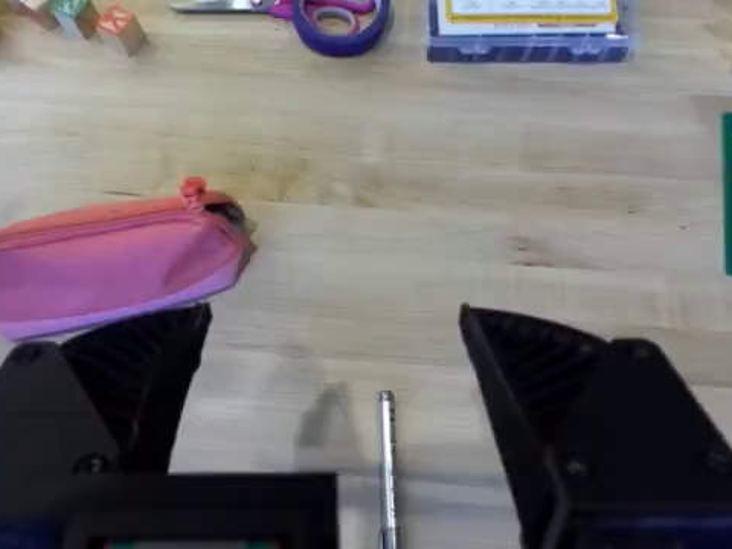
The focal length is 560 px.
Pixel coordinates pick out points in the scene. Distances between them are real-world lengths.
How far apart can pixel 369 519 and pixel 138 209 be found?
0.943 ft

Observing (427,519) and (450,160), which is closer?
(427,519)

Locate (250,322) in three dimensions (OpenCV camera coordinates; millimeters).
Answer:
(-97, 40, 464)

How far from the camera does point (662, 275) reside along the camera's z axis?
0.486m

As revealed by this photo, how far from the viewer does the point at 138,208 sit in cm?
40.0

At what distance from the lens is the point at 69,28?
54.3cm

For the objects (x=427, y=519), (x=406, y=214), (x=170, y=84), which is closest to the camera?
(x=427, y=519)

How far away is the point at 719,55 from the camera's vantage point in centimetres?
55.8

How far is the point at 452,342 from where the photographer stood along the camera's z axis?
0.464 metres

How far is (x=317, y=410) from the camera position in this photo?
44.4cm

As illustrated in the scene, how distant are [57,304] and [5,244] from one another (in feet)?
0.201

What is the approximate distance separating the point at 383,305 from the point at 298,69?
0.833 ft

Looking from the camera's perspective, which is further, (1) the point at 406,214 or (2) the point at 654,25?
(2) the point at 654,25

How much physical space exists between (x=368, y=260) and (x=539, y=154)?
0.187 metres

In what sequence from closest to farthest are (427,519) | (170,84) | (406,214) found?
1. (427,519)
2. (406,214)
3. (170,84)

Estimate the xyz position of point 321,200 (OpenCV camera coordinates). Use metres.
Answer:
(-0.041, -0.067, 0.501)

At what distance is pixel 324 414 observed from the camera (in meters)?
0.443

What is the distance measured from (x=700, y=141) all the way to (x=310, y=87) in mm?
364

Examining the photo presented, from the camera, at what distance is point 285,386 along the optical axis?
449 millimetres

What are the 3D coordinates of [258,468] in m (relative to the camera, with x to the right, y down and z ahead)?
(-0.083, 0.150, 0.429)

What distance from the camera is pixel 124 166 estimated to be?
0.507 meters

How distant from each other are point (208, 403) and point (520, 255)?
0.949ft
